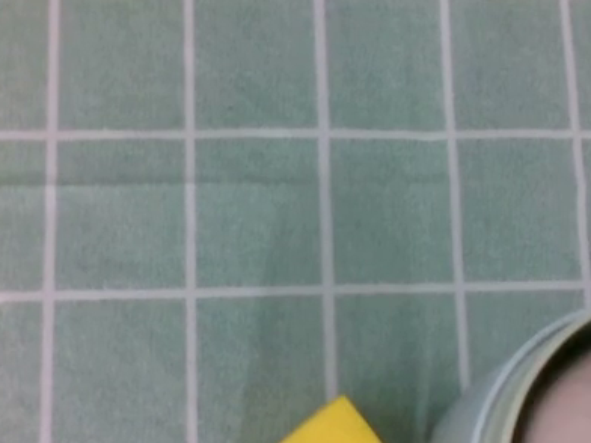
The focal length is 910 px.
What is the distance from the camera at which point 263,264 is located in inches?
11.15

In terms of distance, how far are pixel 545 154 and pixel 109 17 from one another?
5.86 inches

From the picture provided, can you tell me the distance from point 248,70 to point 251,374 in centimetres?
9.9

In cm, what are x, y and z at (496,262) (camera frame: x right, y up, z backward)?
(6.5, -1.3, -29.2)

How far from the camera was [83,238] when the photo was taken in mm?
279

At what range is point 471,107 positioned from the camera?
30.5cm

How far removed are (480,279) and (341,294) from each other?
45 millimetres

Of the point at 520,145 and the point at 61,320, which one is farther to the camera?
the point at 520,145

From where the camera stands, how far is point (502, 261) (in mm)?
292

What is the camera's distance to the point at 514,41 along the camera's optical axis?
31.3 centimetres

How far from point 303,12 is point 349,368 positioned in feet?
0.390

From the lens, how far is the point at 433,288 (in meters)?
0.287

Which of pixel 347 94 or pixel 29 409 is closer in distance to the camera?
pixel 29 409

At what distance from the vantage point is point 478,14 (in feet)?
1.030

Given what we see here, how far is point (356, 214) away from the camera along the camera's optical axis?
291 mm

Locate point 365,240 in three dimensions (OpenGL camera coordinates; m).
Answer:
(0.022, -0.006, -0.289)

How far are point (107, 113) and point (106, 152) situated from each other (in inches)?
0.51

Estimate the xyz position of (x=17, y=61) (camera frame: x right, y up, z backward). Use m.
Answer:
(-0.087, 0.050, -0.292)

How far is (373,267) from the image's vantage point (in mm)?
287

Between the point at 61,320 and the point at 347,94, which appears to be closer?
the point at 61,320

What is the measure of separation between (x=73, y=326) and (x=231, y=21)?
111 mm
